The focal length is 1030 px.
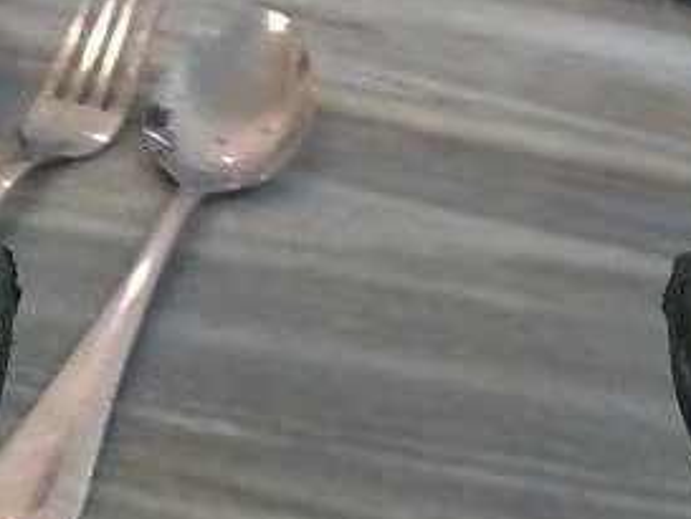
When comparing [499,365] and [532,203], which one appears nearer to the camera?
[499,365]

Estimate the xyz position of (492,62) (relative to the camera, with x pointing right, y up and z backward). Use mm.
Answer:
(49, 66, -347)

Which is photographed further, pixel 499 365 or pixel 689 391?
pixel 499 365

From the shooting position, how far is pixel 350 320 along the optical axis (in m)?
0.215

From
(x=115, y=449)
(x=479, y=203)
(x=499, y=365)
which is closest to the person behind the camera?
(x=115, y=449)

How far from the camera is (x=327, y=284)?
0.736 feet

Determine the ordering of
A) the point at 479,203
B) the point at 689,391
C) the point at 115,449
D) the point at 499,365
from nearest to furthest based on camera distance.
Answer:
the point at 689,391 → the point at 115,449 → the point at 499,365 → the point at 479,203

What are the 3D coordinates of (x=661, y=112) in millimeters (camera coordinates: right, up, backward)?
(102, 48, -339)

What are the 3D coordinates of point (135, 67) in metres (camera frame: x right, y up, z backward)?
(-0.059, 0.054, -0.285)

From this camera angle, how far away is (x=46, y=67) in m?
0.281

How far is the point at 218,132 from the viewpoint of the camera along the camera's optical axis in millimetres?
245

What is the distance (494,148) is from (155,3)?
12.1 centimetres

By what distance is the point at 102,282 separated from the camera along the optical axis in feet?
0.682

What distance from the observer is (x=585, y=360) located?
0.719 feet

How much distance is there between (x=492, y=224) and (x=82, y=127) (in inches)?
4.14

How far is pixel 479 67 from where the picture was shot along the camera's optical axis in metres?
0.343

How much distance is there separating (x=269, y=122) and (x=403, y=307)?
0.062 metres

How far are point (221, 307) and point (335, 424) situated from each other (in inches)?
1.50

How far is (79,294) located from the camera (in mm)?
203

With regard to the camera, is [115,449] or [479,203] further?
[479,203]

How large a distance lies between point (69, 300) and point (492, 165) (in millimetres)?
132

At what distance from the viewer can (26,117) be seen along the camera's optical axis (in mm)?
252

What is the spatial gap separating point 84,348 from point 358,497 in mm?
58
